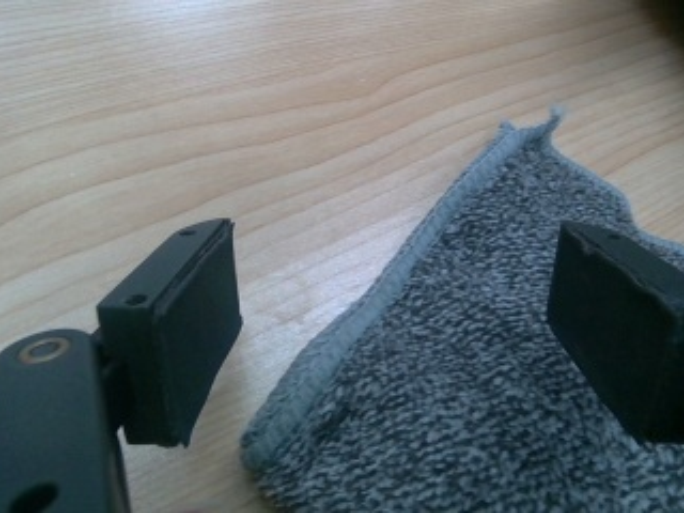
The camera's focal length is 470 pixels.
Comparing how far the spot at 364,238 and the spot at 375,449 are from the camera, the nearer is the spot at 375,449.
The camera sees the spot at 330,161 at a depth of 157 mm.
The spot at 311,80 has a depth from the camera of 174 mm.
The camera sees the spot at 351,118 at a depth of 169 mm.
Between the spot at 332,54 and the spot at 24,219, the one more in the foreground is the spot at 24,219.
